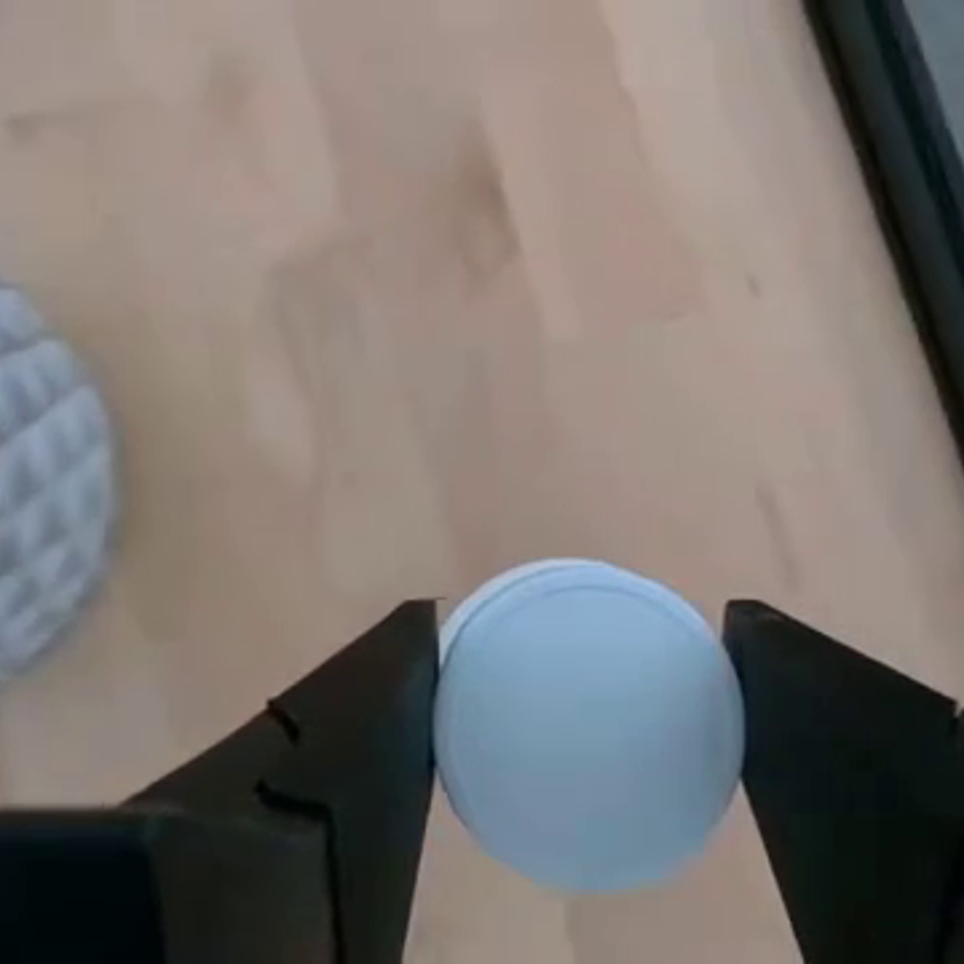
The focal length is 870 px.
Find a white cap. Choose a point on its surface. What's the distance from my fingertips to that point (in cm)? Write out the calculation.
Where the fingertips would meet: pixel (578, 636), depth ≈ 10.9 cm
White cap: pixel (587, 692), depth ≈ 9.5 cm
Forward = object depth − fingertip depth = 9.5 − 10.9 = -1.4 cm
Right of the fingertips ≈ 0.0 cm
Down from the fingertips ≈ 0.4 cm
Straight-line distance = √(forward² + right² + down²) = √((-1.4)² + 0.0² + 0.4²) = 1.5 cm
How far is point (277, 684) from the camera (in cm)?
25.2
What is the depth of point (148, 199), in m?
0.263
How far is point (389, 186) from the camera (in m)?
0.268
